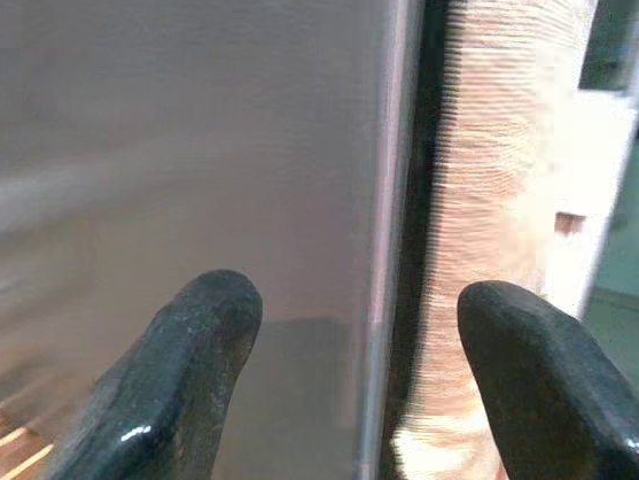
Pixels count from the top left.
Input: Estimate how far from the lens the surface at (235, 69) is.
Output: I'd estimate 0.162 metres.
Input: The surface at (171, 380) from the surface at (445, 242), distance?
Output: Around 0.110 metres.
Input: What's the distance to the surface at (353, 61) from the camera position?
Output: Roughly 0.143 metres from the viewpoint.
Input: Estimate the camera's range to the surface at (171, 380).
Output: It's roughly 0.061 metres from the lens.
